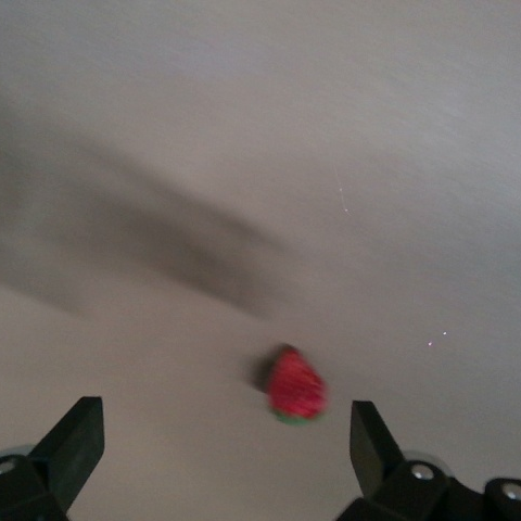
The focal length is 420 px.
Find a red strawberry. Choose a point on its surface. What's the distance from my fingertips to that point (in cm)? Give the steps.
Where the fingertips would meet: at (227, 424), depth ~ 16.4 cm
Red strawberry: at (295, 388), depth ~ 21.6 cm
Ahead = object depth - fingertip depth = 21.6 - 16.4 = 5.2 cm
Right of the fingertips ~ 3.2 cm
Down from the fingertips ~ 0.1 cm
Distance = sqrt(ahead**2 + right**2 + down**2) = sqrt(5.2**2 + 3.2**2 + 0.1**2) = 6.1 cm
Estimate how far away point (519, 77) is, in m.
0.169
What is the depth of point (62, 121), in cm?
17.8
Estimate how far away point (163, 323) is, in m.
0.216
